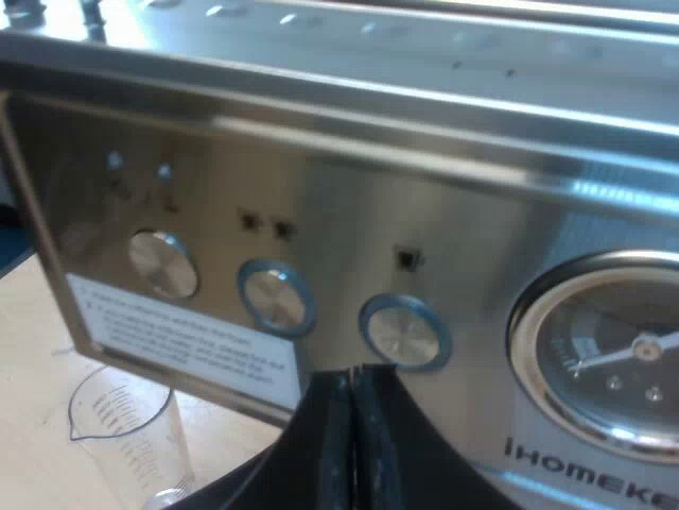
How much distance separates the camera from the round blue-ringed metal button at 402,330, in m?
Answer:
Estimated at 0.131m.
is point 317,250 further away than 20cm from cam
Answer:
no
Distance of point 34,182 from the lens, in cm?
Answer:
15.6cm, roughly.
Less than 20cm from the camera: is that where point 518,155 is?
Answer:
yes
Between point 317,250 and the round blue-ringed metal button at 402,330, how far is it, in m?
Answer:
Looks like 0.024m.
